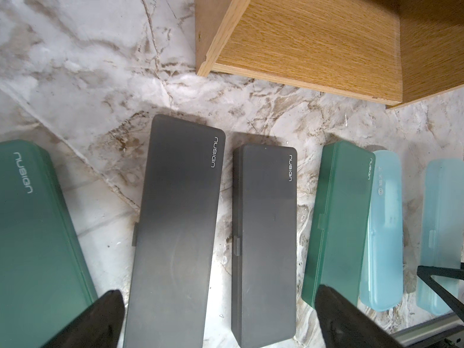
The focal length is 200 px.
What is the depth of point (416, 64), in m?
0.283
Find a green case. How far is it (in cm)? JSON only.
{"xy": [337, 240], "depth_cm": 24.5}
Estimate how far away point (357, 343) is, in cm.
6.6
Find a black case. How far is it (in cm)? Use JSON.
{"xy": [263, 260], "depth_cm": 20.6}
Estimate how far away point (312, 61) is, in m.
0.236
